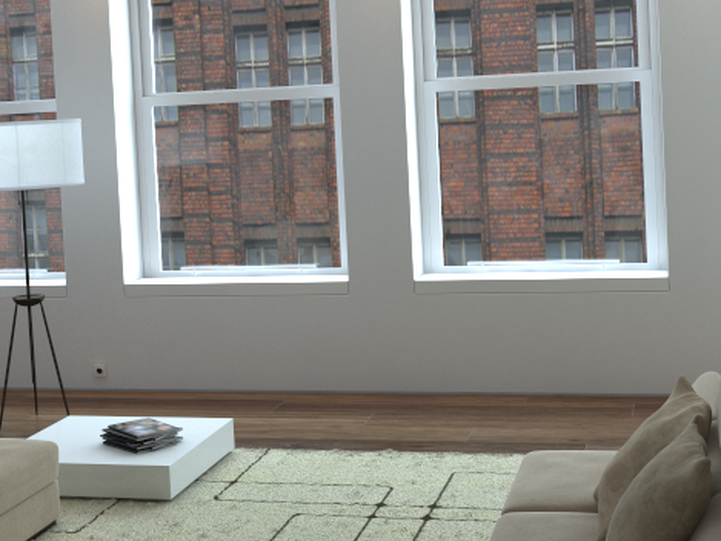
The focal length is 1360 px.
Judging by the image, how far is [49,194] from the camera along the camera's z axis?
8909mm

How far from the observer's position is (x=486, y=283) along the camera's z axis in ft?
26.2

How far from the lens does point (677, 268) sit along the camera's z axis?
775 cm

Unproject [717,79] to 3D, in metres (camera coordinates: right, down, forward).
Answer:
(1.96, -1.06, 7.57)

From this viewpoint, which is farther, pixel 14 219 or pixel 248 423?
pixel 14 219

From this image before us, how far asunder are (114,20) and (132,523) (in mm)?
3730

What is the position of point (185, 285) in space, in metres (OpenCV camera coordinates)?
(-1.08, 0.09, 8.41)

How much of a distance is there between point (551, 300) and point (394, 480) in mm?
2048

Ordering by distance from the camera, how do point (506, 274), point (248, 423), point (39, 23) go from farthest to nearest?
point (39, 23), point (506, 274), point (248, 423)

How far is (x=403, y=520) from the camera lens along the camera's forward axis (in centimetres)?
569

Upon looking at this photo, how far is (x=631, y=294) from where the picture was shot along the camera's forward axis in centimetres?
783

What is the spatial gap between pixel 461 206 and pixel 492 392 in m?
1.13

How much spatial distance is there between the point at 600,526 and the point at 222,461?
114 inches

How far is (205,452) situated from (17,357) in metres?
2.70

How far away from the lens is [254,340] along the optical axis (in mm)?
8362

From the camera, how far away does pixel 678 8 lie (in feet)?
24.8

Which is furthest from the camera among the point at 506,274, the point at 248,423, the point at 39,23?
the point at 39,23

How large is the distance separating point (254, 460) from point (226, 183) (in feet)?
7.94

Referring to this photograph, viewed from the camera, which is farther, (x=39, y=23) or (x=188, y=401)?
(x=39, y=23)

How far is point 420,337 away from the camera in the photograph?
8131 mm

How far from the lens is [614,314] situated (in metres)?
7.86

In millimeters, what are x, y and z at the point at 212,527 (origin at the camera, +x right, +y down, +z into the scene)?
(-611, 1056, 5695)
